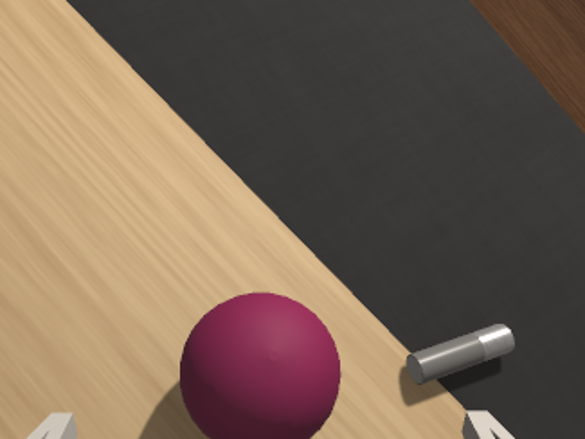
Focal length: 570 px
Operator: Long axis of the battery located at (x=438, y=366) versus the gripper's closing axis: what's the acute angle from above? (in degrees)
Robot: 20
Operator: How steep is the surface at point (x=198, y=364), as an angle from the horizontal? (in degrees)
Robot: 55
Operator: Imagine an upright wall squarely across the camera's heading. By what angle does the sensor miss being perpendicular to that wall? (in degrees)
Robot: 28
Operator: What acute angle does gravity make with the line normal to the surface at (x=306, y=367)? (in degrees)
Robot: 24
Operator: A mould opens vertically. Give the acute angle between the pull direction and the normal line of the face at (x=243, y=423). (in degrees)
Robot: 49
